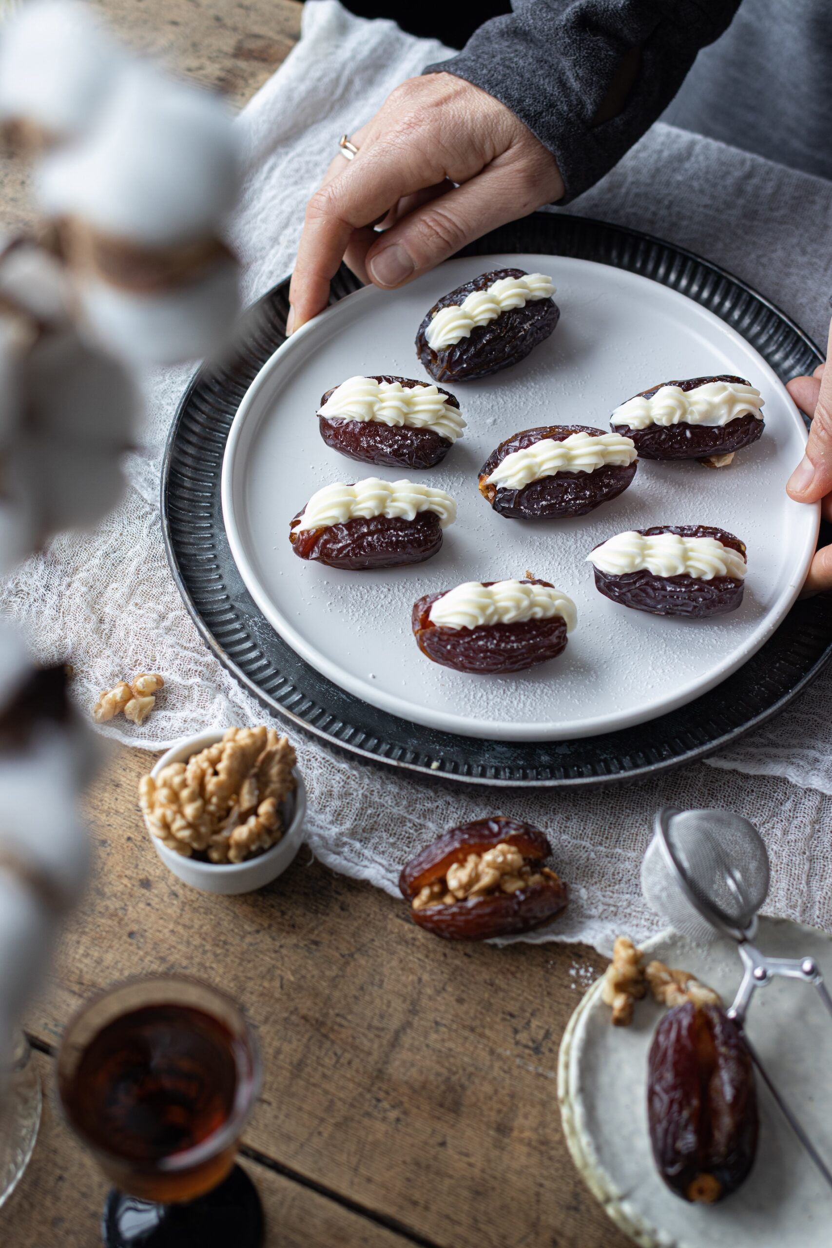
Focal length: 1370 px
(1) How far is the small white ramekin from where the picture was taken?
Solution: About 40.3 cm.
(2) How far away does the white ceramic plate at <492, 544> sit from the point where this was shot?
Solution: Estimated at 49.6 cm.
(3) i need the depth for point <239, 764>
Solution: Roughly 40.7 cm.
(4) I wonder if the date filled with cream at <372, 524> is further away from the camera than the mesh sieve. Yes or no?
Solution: Yes
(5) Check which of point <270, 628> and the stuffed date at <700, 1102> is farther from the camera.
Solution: Point <270, 628> is deeper.
